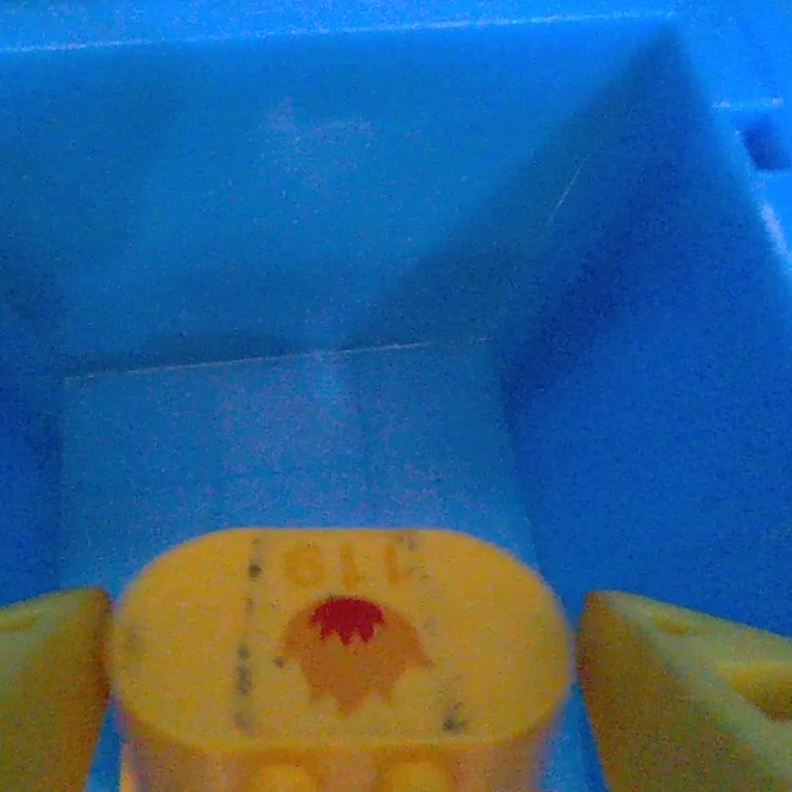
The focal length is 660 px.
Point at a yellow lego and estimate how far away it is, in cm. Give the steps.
Position in the image: (342, 631)
Edges: (107, 660), (570, 660)
Size in the image = 570 - 107 = 463 px
Actual size ~ 5.5 cm
Depth = focal length * actual size / size in the image = 660 * 5.5 / 463 = 7.8 cm
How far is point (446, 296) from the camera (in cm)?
16.5
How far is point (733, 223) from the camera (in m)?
0.095
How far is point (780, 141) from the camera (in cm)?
9.3
